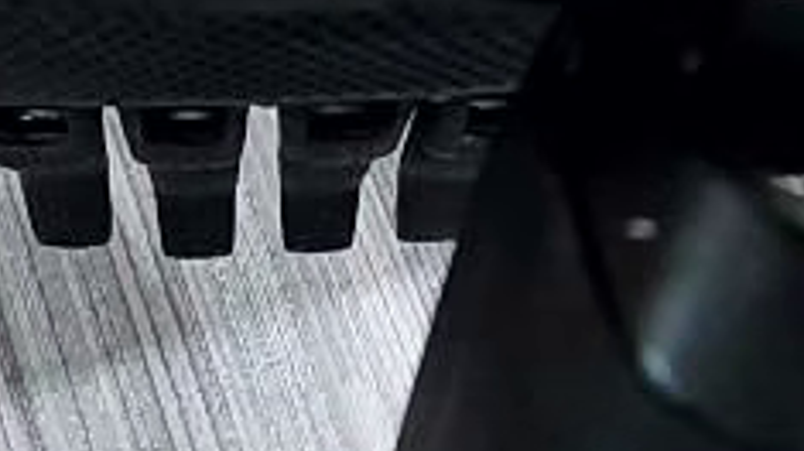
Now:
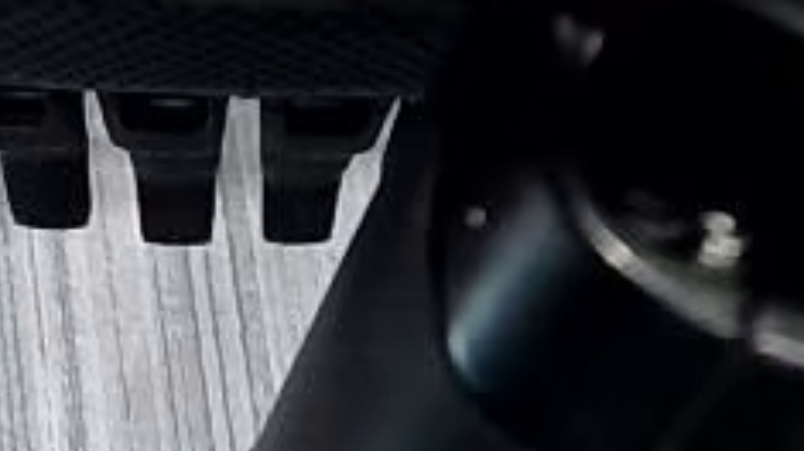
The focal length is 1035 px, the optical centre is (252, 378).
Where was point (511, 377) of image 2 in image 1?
on the gripper
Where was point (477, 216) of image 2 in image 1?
on the gripper
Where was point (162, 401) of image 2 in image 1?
out of view
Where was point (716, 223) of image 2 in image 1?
on the gripper
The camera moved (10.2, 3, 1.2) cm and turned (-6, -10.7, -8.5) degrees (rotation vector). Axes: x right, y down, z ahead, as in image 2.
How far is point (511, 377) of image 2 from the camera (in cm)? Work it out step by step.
In image 1: it moves with the camera, so can't triangulate
Depth ~ 5.2 cm
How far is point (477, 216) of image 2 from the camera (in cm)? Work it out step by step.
In image 1: it moves with the camera, so can't triangulate
Depth ~ 5.3 cm
